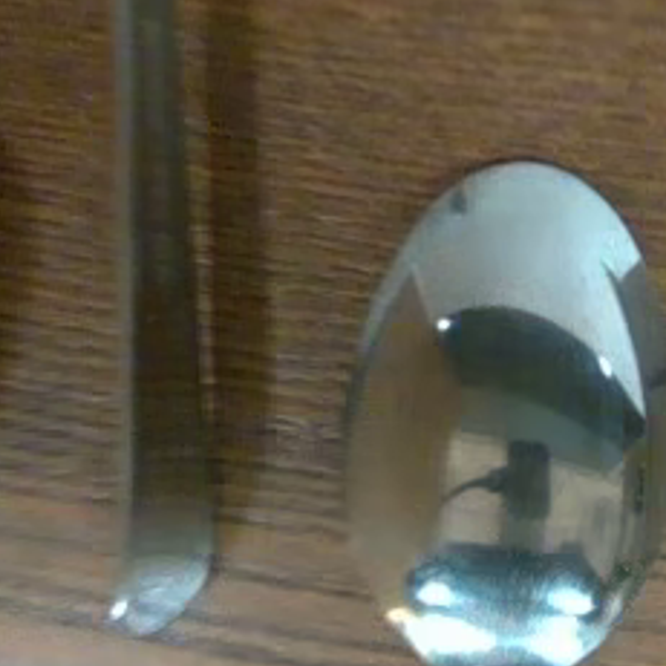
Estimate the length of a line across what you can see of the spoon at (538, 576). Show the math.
Real span ≈ 3.6 cm
Edge pixels: (367, 576), (641, 576)
Apparent span = 641 − 367 = 274 px
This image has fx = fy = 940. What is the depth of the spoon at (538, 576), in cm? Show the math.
Distance = focal length × real span ÷ apparent span = 940 × 3.6 ÷ 274 = 12.4 cm
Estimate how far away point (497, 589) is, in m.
0.118
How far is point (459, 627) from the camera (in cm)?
11.8
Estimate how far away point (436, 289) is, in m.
0.121
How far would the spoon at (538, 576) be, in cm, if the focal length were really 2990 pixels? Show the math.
Distance = focal length × real span ÷ apparent span = 2990 × 3.6 ÷ 274 = 39.3 cm
